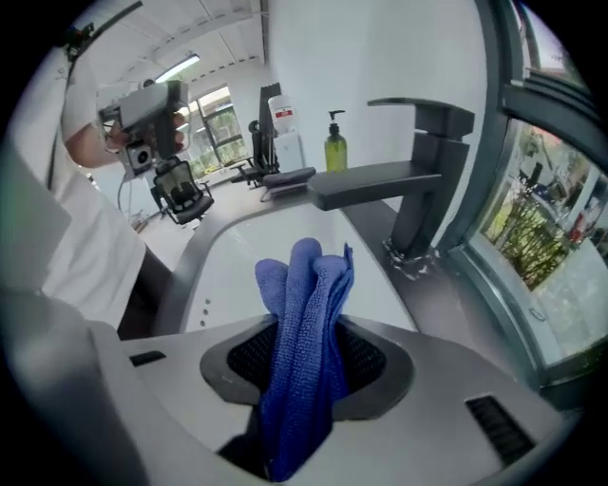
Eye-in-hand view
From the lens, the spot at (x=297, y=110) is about 112.3 cm away.
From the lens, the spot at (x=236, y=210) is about 38.8 cm away.
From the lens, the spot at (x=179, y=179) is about 139.0 cm away.
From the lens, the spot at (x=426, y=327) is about 11.3 cm away.
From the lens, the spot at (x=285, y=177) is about 38.9 cm away.
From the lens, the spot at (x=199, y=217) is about 158.4 cm away.
